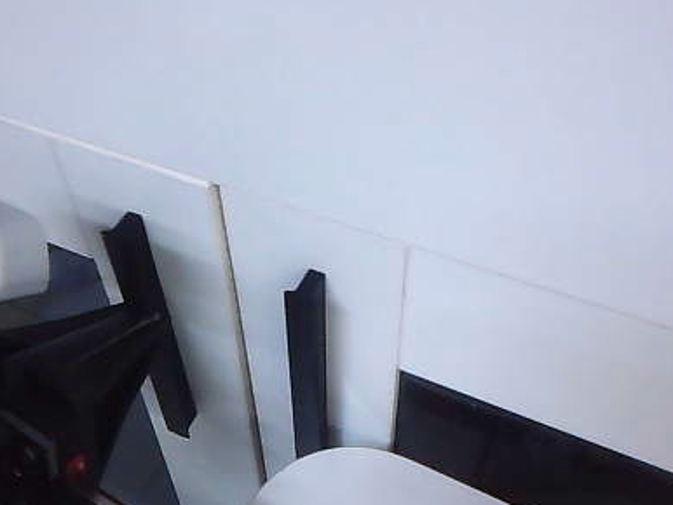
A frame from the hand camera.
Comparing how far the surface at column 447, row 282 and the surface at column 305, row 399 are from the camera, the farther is the surface at column 305, row 399.
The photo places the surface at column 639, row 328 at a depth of 234 millimetres.
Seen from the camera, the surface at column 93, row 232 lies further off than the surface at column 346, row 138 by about 100 millimetres.
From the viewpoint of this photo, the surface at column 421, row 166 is 224 millimetres away.
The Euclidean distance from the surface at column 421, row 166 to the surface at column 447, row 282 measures 47 millimetres.
